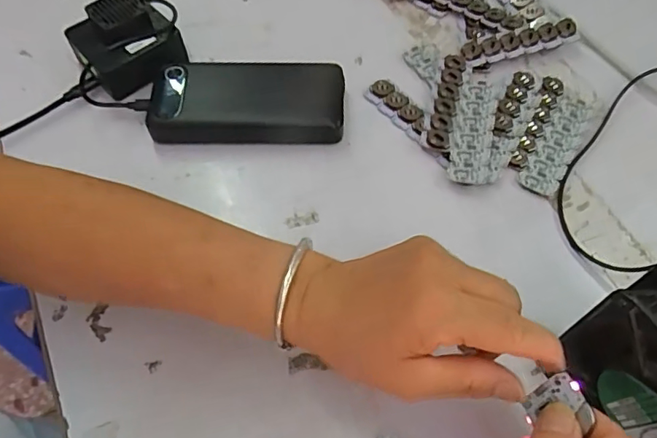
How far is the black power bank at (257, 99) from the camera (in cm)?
43.1
